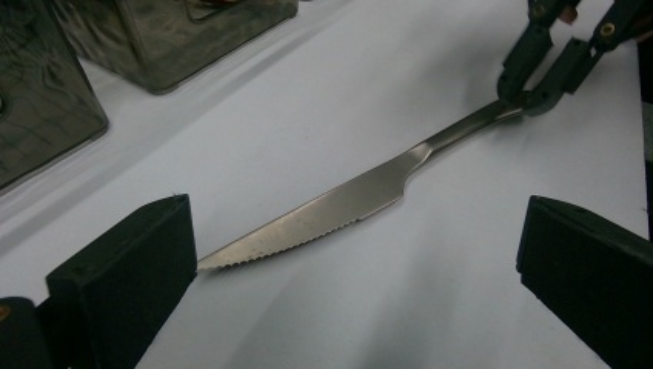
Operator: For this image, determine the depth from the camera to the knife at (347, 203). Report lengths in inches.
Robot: 6.0 inches.
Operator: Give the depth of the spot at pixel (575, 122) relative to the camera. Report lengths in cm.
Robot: 20.5 centimeters.
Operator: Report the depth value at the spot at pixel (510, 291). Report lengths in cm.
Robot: 13.0 centimeters.
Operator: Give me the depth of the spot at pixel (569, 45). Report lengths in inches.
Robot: 6.2 inches.
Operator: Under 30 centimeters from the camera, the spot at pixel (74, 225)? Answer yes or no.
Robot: Yes.
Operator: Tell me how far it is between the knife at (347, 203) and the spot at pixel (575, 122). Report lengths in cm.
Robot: 16.1 centimeters.
